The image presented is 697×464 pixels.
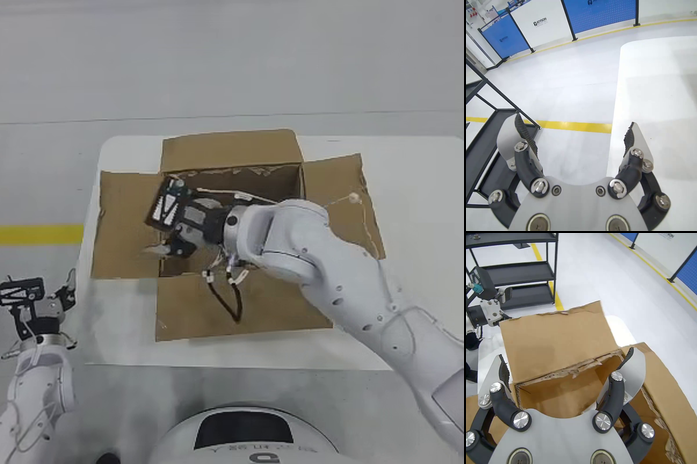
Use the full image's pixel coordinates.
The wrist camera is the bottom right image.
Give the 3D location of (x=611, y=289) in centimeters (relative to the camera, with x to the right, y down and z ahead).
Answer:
(45.3, -90.6, 172.8)

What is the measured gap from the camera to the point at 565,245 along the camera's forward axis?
210.8cm

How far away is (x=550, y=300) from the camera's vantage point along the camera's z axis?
133.0cm

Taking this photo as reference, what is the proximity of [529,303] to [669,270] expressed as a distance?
9.260 ft

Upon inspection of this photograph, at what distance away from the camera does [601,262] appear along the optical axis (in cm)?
205.3

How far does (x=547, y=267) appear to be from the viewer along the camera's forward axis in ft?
3.839

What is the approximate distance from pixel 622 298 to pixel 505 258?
1.959 metres

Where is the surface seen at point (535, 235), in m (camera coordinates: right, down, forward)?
(-0.375, -0.939, 0.803)

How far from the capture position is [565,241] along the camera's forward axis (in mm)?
2195

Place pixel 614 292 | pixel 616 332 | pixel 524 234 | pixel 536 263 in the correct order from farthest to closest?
pixel 614 292
pixel 536 263
pixel 524 234
pixel 616 332

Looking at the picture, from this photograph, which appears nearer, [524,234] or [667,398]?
[667,398]

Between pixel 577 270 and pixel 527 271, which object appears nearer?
pixel 527 271

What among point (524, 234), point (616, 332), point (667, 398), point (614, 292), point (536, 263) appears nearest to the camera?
point (667, 398)

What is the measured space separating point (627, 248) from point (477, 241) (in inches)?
125.97

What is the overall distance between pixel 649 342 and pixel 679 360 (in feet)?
1.372

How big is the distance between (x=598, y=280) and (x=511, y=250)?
1.613 m

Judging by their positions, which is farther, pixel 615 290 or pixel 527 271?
pixel 615 290

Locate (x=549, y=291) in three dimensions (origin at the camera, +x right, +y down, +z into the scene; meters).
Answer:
(-0.424, -0.741, 1.384)

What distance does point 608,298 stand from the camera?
1603mm

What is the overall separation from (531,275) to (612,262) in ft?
5.930

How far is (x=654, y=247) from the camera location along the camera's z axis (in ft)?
7.587

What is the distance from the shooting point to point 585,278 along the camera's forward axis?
1723 millimetres

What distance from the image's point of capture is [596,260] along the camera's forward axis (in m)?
2.050
